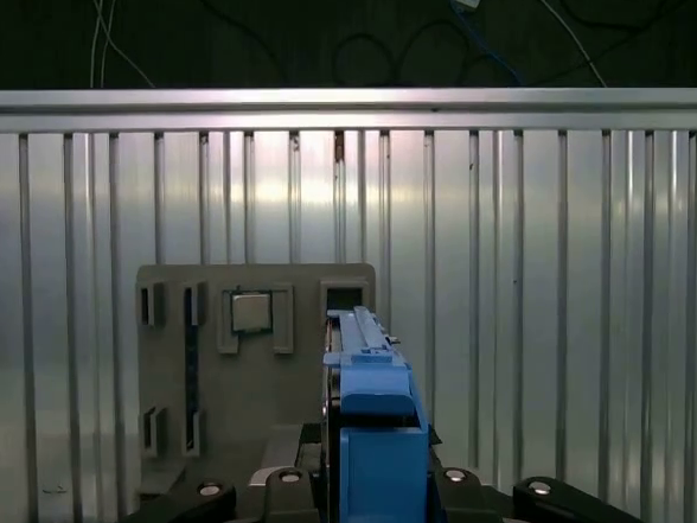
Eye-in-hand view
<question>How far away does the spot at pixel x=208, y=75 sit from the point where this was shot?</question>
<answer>122.3 centimeters</answer>
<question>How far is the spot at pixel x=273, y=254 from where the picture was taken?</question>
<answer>41.6 centimeters</answer>
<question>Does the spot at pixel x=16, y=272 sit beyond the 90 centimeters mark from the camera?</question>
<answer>Nope</answer>
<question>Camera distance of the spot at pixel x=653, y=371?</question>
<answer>43.3 centimeters</answer>
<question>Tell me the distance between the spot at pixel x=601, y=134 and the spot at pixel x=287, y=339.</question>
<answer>33.4 centimeters</answer>
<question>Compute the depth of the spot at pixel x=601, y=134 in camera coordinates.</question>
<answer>42.7 centimeters</answer>
